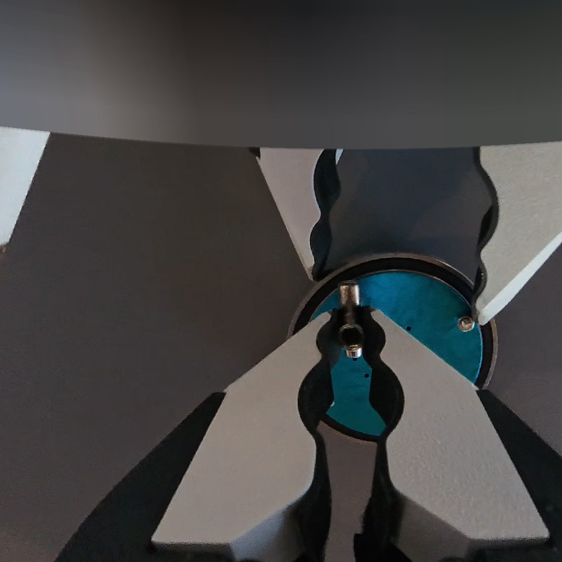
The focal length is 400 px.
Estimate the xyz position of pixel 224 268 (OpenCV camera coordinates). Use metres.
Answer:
(-0.023, -0.003, 0.195)

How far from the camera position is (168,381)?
214 millimetres

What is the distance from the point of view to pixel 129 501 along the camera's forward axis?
2.80 inches

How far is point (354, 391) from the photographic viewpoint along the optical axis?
0.17 metres

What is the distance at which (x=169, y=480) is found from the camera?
74 millimetres

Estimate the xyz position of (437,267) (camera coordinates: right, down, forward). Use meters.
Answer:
(0.063, -0.005, 0.154)

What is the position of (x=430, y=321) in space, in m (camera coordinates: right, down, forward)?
(0.064, 0.018, 0.161)

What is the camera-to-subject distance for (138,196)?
19.3 centimetres

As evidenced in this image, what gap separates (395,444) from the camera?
74 millimetres

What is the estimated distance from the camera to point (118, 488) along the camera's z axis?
75mm

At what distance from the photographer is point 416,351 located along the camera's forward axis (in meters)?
0.10

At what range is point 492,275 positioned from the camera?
0.12m
